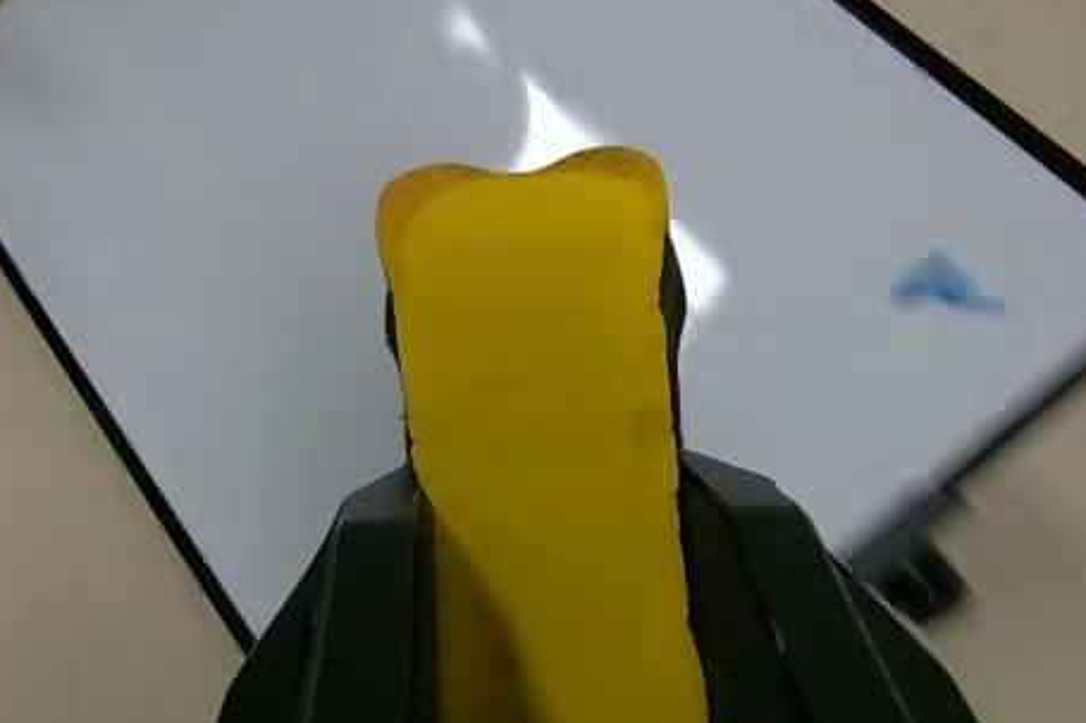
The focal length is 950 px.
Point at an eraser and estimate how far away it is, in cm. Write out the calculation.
Location: (543, 485)
Edge pixels: (427, 497), (678, 468)
Apparent size = √((678 - 427)² + (497 - 468)²) = 253 px
Actual size ≈ 2.3 cm
Depth = focal length · actual size / apparent size = 950 · 2.3 / 253 = 8.6 cm
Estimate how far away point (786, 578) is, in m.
0.073
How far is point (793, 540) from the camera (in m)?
0.077
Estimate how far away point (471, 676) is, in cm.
8.4
